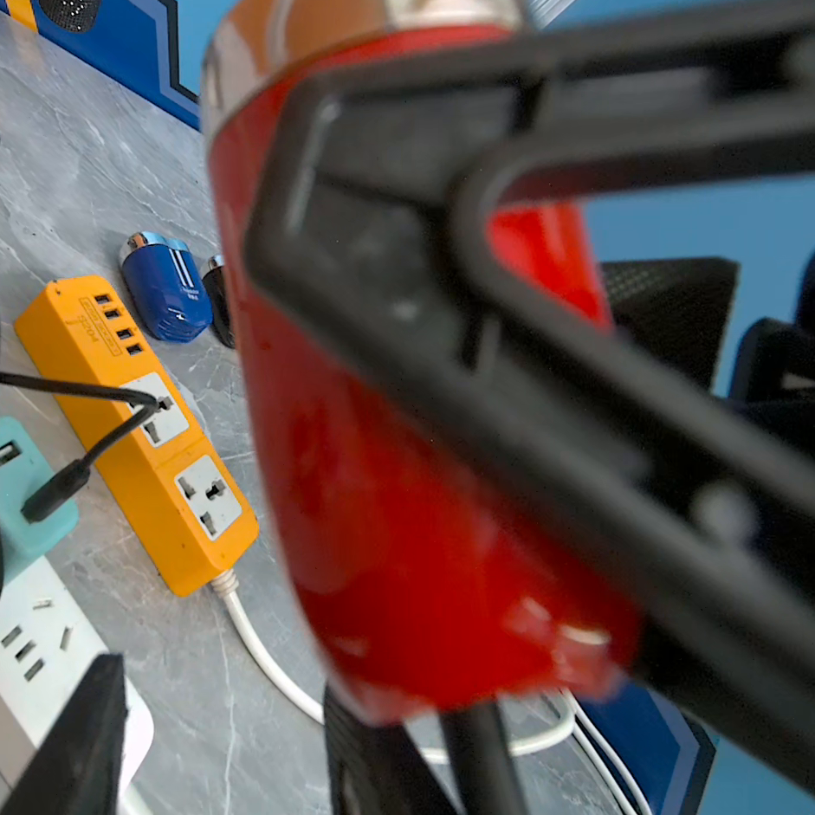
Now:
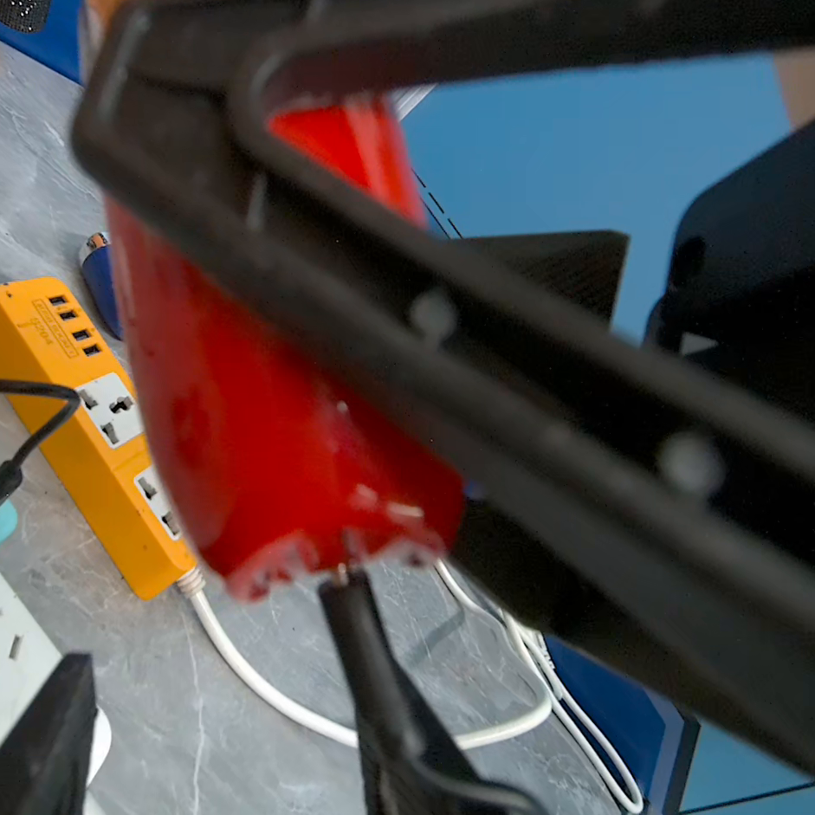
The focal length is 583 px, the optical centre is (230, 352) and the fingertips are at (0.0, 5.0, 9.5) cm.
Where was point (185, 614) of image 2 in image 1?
[218, 613]
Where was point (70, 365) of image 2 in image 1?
[114, 364]
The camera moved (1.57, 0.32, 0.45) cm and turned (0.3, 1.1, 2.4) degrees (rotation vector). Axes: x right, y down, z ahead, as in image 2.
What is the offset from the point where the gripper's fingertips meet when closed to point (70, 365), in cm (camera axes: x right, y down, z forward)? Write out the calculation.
In image 1: (114, 364)
Lens distortion: small
Corrected for the turn = (114, 364) rotated by (-0.3, -1.1, -2.4) degrees = (103, 372)
Disparity in x = 103 − 70 = 33 px
Pixels from centre = 103 − 230 = -127 px
Depth = (focal length × move right − pixels from centre × move ahead) / disparity = (583 × 1.57 − (-127) × 0.45) / 33 = (915.31 − (-57.15)) / 33 = 972.46 / 33 = 29.5 cm
Right of the camera = (x − centre x) × depth / focal length = (70 − 230) × 29.5 / 583 = -8.1 cm
Down from the camera = (y − centre y) × depth / focal length = (365 − 352) × 29.5 / 583 = 0.7 cm
Offset = (right, down, depth) − fingertips = (-8.1, 0.7, 29.5) − (0.0, 5.0, 9.5) = (-8.1, -4.3, 20.0) cm
Between the fingers? no
